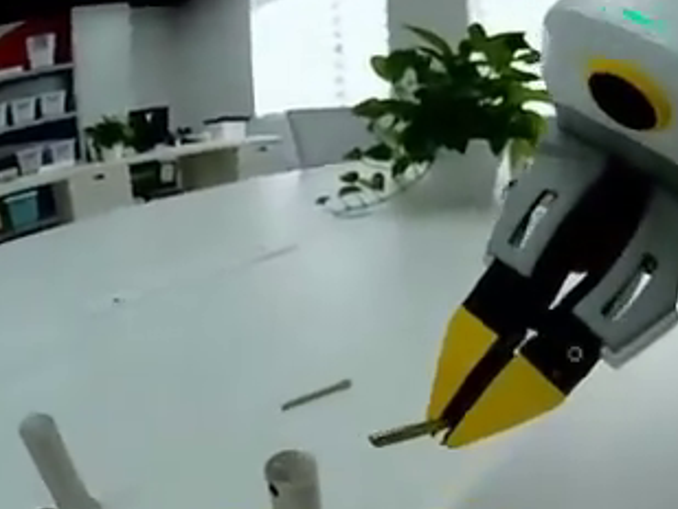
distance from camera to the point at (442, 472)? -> 0.228 m
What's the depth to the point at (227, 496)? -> 0.214 m
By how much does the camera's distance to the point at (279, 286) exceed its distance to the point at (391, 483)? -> 0.279 m
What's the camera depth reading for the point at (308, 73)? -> 3.800 m
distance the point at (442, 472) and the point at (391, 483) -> 0.029 m
